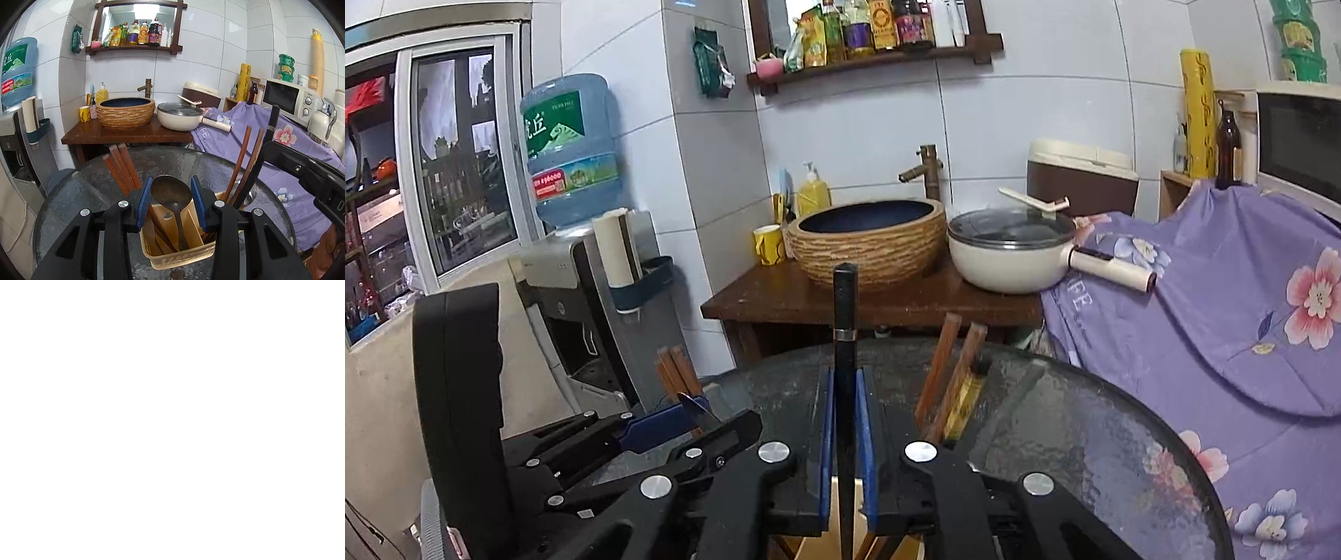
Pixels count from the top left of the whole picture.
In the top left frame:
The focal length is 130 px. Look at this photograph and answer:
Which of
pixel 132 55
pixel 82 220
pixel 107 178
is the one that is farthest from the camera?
pixel 132 55

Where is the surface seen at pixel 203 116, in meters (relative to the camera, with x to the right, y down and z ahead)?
(0.183, -0.167, 0.754)

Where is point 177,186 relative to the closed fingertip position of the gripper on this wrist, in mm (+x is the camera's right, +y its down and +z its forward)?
(6, 9, 2)

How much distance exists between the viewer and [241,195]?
5.05 inches

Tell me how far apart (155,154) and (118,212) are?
0.483 metres

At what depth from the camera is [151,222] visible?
0.425 feet

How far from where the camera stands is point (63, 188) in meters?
0.304

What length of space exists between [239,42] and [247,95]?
23.64 inches

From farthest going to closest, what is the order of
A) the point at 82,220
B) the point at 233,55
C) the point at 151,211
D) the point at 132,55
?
the point at 233,55 → the point at 132,55 → the point at 151,211 → the point at 82,220

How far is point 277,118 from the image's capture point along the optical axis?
0.088 m

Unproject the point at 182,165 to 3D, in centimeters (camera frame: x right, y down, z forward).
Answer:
(4.0, 7.7, 50.3)

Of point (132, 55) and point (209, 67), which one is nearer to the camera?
point (132, 55)

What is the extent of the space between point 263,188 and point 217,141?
1.320 feet

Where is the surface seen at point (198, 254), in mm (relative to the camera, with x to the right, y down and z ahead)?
(37, 157, 138)

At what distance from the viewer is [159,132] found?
0.755 meters

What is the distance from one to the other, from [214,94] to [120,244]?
1054 millimetres

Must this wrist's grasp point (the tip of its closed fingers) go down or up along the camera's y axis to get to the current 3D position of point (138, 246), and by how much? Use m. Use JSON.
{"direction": "down", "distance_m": 0.184}

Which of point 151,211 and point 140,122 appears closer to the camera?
point 151,211

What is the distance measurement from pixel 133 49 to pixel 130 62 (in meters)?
0.113

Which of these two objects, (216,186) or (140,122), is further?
(140,122)

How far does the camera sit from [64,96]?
1.890 feet

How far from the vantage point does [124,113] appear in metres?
0.640

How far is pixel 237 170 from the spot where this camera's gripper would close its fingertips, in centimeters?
9.7

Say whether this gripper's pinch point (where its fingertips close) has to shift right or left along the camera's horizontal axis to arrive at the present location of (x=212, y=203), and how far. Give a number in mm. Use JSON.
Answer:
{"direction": "right", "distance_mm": 28}

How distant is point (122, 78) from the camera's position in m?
0.913

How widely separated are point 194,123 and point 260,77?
0.826 meters

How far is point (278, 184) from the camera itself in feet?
1.645
